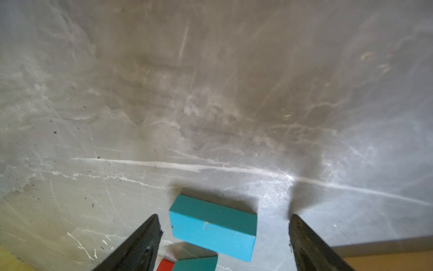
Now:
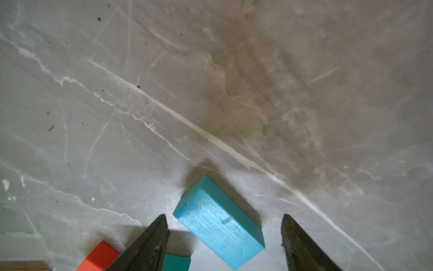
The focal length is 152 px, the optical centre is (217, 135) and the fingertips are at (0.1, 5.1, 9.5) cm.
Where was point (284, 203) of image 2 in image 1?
[252, 186]
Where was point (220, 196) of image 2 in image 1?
[194, 206]
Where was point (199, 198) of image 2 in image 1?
[176, 219]
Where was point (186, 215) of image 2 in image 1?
[179, 234]
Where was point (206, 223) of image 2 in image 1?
[195, 234]
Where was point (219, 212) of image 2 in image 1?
[197, 222]
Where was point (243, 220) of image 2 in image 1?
[222, 219]
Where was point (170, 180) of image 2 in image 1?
[162, 207]
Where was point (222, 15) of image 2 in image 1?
[87, 71]
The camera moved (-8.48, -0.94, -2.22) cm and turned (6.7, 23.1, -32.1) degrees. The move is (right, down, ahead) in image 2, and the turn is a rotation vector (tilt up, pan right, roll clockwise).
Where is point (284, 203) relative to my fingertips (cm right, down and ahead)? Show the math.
Match in image 1: (252, 186)
Lens distortion: small
With the camera's turn undone = (252, 186) rotated by (-6.7, -23.1, 32.1) degrees = (153, 202)
Parallax in x = 153 - 284 = -131 px
Pixels from centre = 153 - 217 = -64 px
Depth = (focal length * move right - pixels from centre * move ahead) / parallax = (152 * (-8.48) - (-64) * (-2.22)) / (-131) = (-1288.96 - 142.08) / (-131) = -1431.04 / (-131) = 10.9 cm
Right of the camera: about 4.8 cm
Down from the camera: about 4.6 cm
Offset = (right, down, depth) - fingertips = (4.8, 4.6, 10.9) - (0.1, 5.1, 9.5) = (4.7, -0.5, 1.4) cm
Would the fingertips close on that exact spot? maybe
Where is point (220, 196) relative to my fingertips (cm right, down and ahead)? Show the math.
Match in image 1: (194, 206)
Lens distortion: small
With the camera's turn undone = (194, 206) rotated by (-6.7, -23.1, 32.1) degrees = (68, 197)
Parallax in x = 68 - 220 = -152 px
Pixels from centre = 68 - 217 = -149 px
Depth = (focal length * move right - pixels from centre * move ahead) / parallax = (152 * (-8.48) - (-149) * (-2.22)) / (-152) = (-1288.96 - 330.78) / (-152) = -1619.74 / (-152) = 10.7 cm
Right of the camera: about 0.2 cm
Down from the camera: about 4.0 cm
Offset = (right, down, depth) - fingertips = (0.2, 4.0, 10.7) - (0.1, 5.1, 9.5) = (0.1, -1.1, 1.2) cm
Would the fingertips close on that exact spot? no
